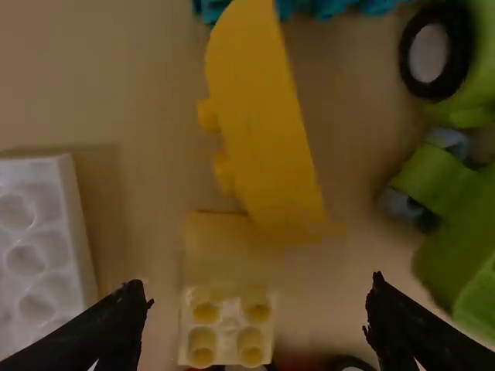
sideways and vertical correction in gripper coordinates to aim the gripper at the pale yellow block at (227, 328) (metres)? left by 0.010m, down by 0.021m
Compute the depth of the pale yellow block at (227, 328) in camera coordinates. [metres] 0.109m
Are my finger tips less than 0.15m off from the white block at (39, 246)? yep
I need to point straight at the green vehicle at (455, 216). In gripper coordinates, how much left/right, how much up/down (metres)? right by 0.065m, up by 0.022m
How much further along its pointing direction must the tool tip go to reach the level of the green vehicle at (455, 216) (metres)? 0.013m
